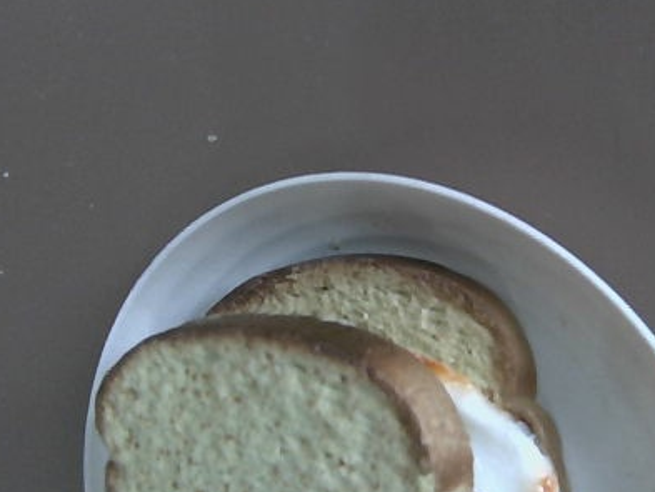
Depth of the spot at [465, 74] from the viewer?
=> 20.9 cm
How distant is the spot at [294, 69] from the spot at [582, 287]?
=> 11.2 cm
How far does the camera sit from the spot at [609, 164]?
=> 19.1 cm
